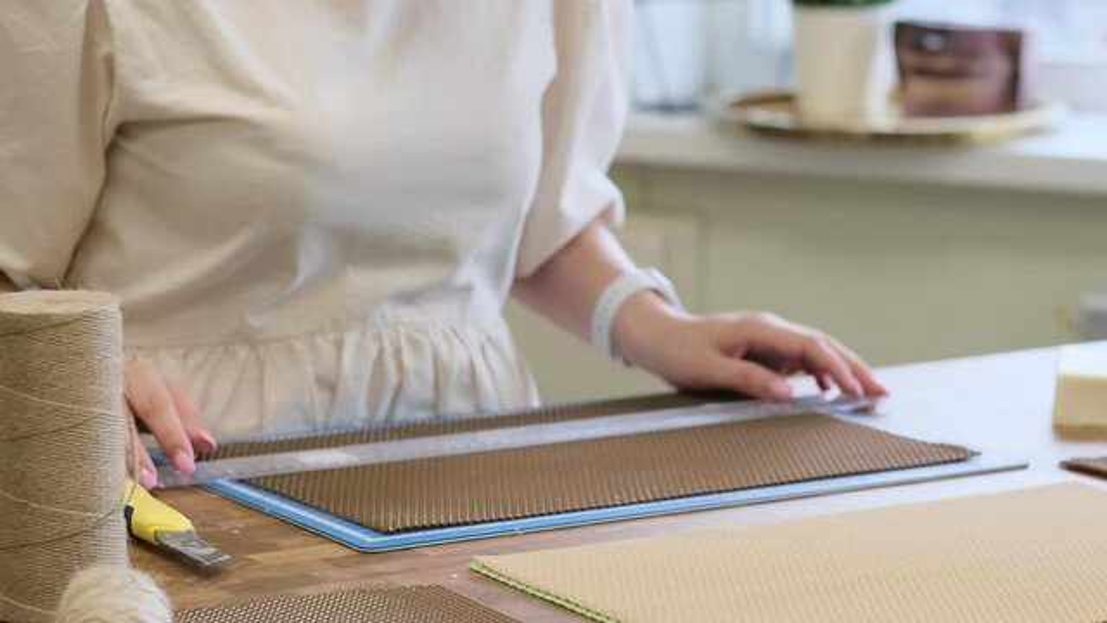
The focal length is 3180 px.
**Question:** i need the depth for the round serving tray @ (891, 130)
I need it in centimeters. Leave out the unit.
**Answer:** 267.6

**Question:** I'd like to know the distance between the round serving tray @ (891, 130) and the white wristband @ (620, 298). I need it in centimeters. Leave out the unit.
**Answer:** 71.0

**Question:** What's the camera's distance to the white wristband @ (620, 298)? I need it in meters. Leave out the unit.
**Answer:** 2.025

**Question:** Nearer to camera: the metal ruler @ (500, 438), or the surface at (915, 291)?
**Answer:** metal ruler @ (500, 438)

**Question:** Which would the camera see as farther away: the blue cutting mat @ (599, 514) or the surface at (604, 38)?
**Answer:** surface at (604, 38)

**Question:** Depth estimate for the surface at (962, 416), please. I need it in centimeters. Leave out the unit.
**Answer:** 185.7

